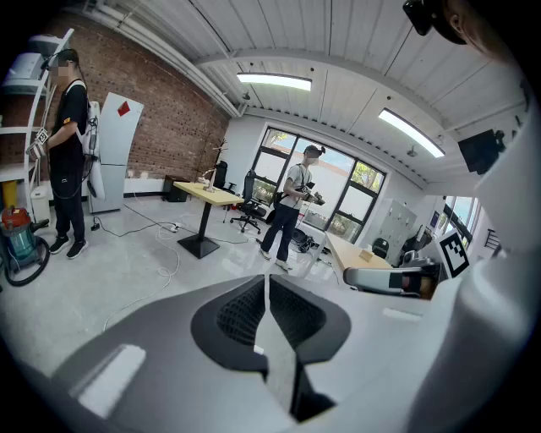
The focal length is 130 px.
**Question:** Tell me the distance from the viewpoint to the point at (204, 194). I need it in m. Round it.
**Answer:** 1.2 m

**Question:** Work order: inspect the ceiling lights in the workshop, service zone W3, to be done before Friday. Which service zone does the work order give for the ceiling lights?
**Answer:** The work order gives service zone W3.

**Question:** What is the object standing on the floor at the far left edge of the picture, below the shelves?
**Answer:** A vacuum cleaner

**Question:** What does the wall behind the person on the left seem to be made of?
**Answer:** It seems to be made of brick.

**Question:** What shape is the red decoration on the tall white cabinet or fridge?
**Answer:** A diamond

